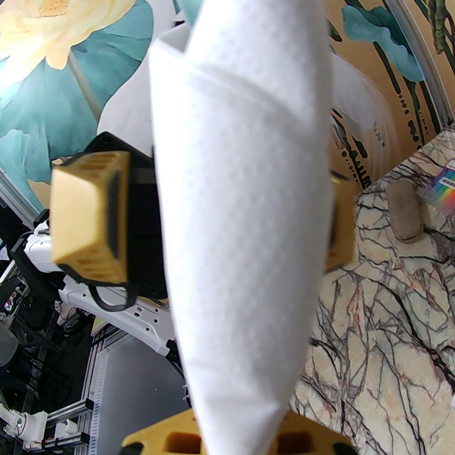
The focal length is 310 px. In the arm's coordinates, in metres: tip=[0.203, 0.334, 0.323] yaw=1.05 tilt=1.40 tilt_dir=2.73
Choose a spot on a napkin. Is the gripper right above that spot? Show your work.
Napkin: at (241, 104)
Going straight down, the gripper lands at: (390, 452)
Error right in the picture ≈ 0.044 m, ignoring height (the point only appears left of the landing spot because of the viewpoint)
Error up in the picture ≈ 0.004 m
Picture right, in the arm's axes = (cos(yaw), sin(yaw)) = (cos(1.05), sin(1.05)) = (0.498, 0.867)
Picture up, in the arm's axes = (-sin(yaw), cos(yaw)) = (-0.867, 0.498)
Move = error right × picture right + error up × picture up = 0.044 × (0.498, 0.867) + 0.004 × (-0.867, 0.498) = (0.018, 0.040) m
New position = tip + move = (0.203, 0.334) + (0.018, 0.040) = (0.221, 0.374) m
Length of the move = √(0.018² + 0.040²) = 0.044 m
Lined up (within 0.02 m)? 0.044 ≥ 0.02, so no
